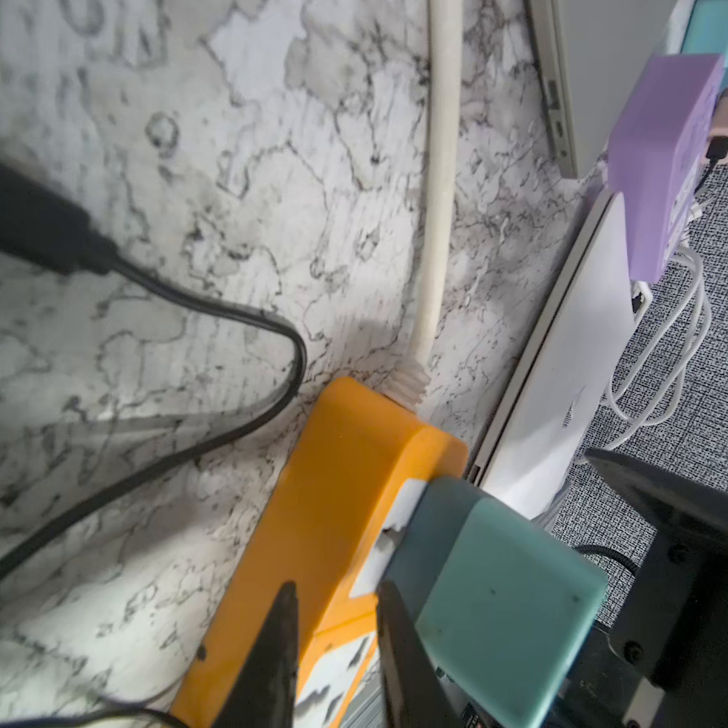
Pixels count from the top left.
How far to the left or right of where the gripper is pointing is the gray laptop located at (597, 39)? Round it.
9 centimetres to the right, more or less.
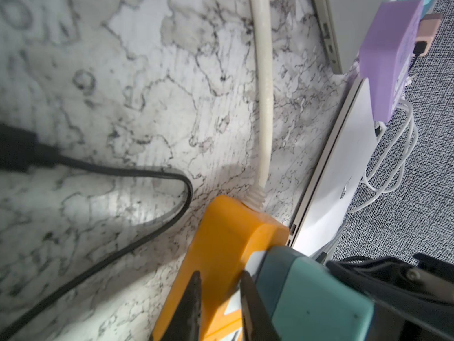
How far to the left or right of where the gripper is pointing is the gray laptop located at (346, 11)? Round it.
8 centimetres to the right, more or less.
